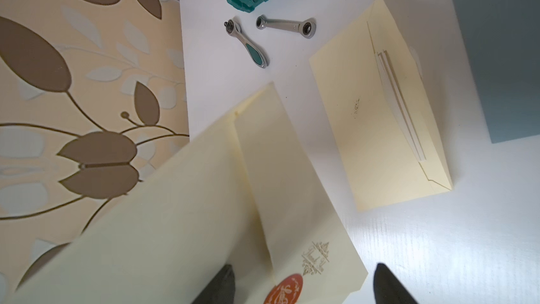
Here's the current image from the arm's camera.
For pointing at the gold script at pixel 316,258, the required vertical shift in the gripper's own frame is down.
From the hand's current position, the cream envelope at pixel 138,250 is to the left.
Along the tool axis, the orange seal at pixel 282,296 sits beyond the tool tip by 0.013 metres.
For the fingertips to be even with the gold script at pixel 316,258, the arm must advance 0.032 metres.
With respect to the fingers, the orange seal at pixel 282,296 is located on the left.
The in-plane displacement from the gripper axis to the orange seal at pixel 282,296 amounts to 0.011 metres left and 0.033 metres down.
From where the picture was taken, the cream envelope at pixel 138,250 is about 0.079 metres away.
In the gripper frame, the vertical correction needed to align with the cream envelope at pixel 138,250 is 0.024 metres up.
